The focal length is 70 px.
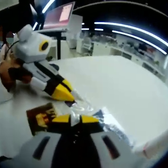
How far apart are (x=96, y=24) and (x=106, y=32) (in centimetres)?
84.9

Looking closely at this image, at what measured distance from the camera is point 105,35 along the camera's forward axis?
377.6 cm

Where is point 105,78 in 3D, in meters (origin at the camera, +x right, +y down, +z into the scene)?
(0.083, -0.021, 0.279)

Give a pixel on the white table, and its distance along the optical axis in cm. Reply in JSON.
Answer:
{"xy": [132, 90], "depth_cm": 23.9}

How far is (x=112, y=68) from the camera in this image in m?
0.389

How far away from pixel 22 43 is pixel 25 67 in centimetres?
5.1

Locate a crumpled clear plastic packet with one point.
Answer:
(85, 106)

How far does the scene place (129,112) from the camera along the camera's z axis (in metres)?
0.158

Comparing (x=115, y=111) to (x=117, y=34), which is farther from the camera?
(x=117, y=34)

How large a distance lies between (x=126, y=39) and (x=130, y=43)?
1.093 ft

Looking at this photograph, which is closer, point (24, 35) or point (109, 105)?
point (24, 35)

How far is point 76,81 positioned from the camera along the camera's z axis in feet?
0.781

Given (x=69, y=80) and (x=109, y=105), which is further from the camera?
(x=69, y=80)

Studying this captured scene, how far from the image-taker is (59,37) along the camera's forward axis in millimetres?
533

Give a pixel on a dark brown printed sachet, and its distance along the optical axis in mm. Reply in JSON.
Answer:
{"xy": [38, 120], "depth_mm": 110}

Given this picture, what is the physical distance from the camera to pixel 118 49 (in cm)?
233.7

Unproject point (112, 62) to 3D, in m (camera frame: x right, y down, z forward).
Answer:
(0.219, -0.161, 0.503)

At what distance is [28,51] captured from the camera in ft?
0.323

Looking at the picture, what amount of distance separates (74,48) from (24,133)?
15.112 feet

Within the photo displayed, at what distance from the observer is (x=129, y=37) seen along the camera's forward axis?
10.430 ft
